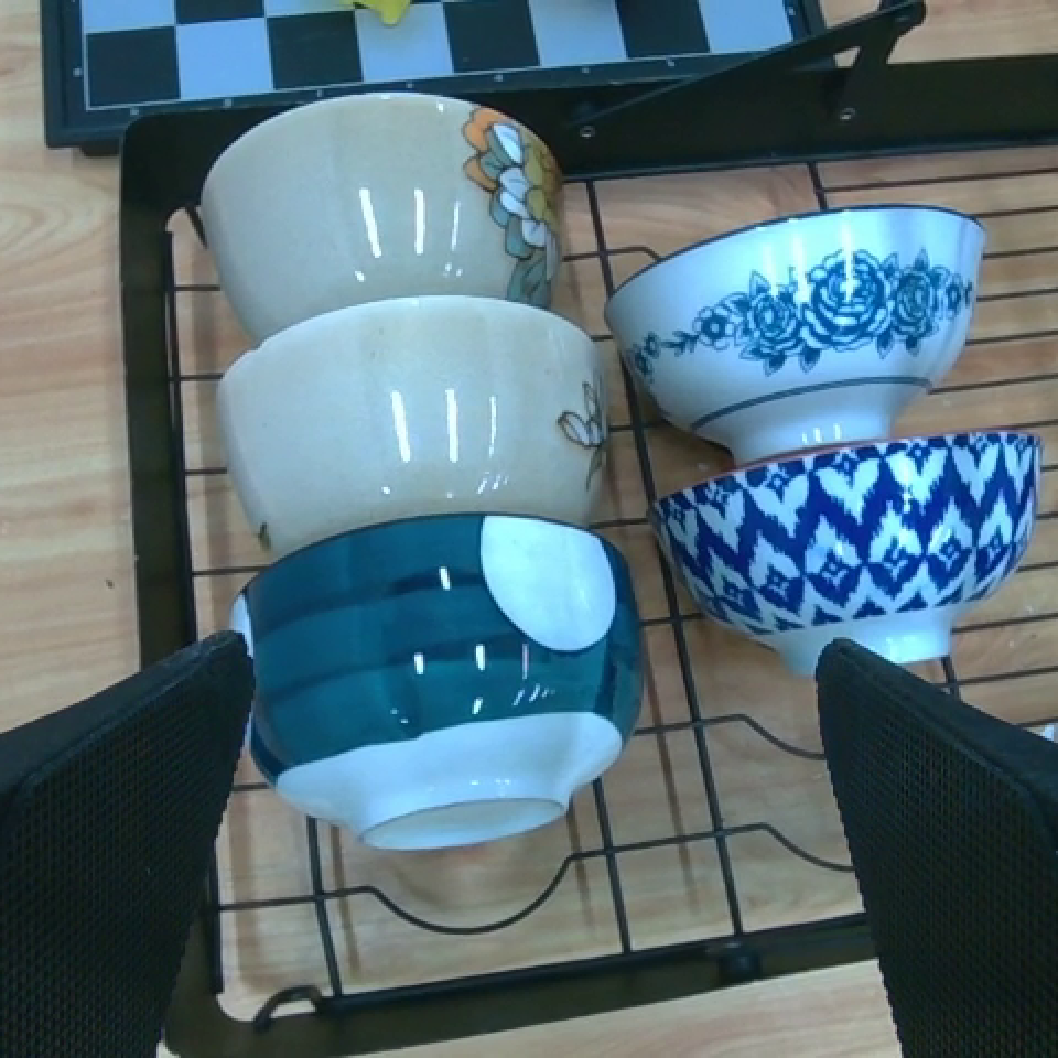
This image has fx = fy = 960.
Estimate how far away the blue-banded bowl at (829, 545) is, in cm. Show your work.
Real span ≈ 9.4 cm
Opposite edges: (682, 579), (1030, 535)
Span in the image = √((1030 − 682)² + (579 − 535)²) = 351 px
Depth = focal length × real span ÷ span in the image = 960 × 9.4 ÷ 351 = 25.7 cm
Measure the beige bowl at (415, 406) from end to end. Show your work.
Real span ≈ 10.4 cm
Opposite edges: (222, 440), (604, 399)
Span in the image = √((604 − 222)² + (440 − 399)²) = 384 px
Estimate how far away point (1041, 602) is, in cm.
35.6
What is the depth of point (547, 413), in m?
0.247
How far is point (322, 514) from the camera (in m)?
0.242
